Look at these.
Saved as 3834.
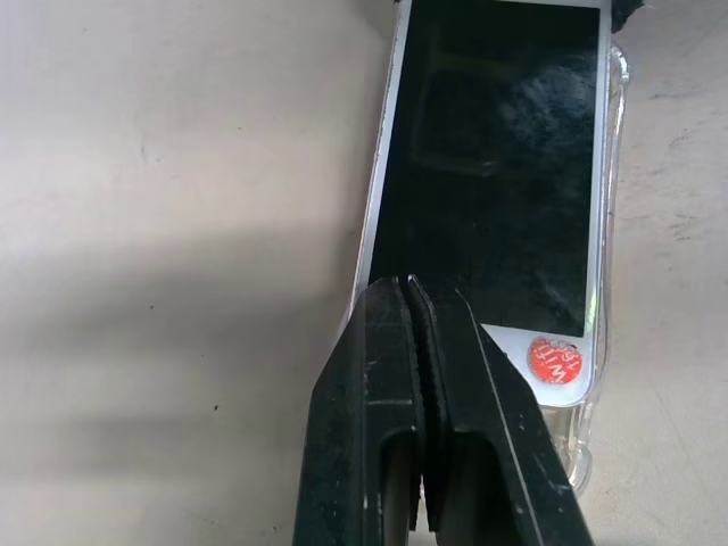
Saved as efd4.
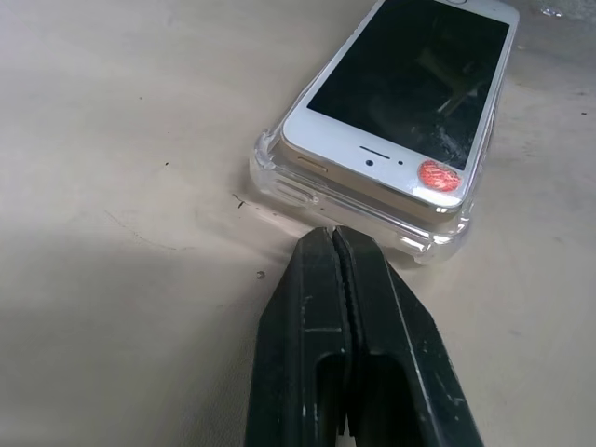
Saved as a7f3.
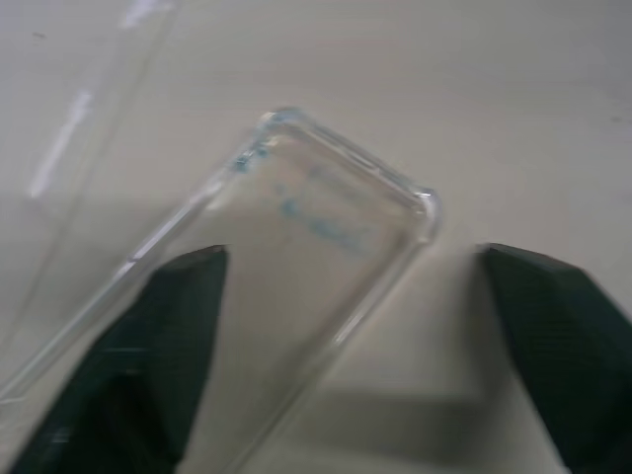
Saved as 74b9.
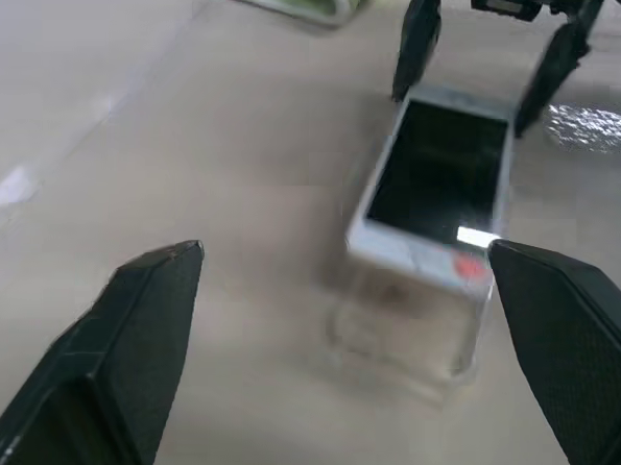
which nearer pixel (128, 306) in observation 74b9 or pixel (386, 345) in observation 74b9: pixel (128, 306) in observation 74b9
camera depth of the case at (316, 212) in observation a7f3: 11.0 centimeters
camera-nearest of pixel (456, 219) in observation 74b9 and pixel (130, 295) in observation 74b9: pixel (130, 295) in observation 74b9
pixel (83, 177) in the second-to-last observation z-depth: 12.0 centimeters
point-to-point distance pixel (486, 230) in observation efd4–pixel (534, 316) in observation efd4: 2.6 centimeters
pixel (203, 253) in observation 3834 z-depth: 11.7 centimeters
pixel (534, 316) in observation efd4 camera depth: 9.3 centimeters
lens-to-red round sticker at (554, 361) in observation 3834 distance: 9.6 centimeters
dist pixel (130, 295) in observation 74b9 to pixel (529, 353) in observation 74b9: 7.7 centimeters
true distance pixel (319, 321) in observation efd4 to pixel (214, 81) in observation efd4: 10.3 centimeters
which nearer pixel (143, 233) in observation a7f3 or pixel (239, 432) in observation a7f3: pixel (239, 432) in observation a7f3
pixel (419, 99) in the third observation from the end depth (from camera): 12.0 centimeters
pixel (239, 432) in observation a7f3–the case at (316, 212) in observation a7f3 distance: 5.9 centimeters
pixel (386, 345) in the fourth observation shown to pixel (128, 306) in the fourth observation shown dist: 12.7 centimeters
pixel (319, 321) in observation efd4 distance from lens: 6.1 centimeters
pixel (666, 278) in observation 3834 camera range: 10.8 centimeters
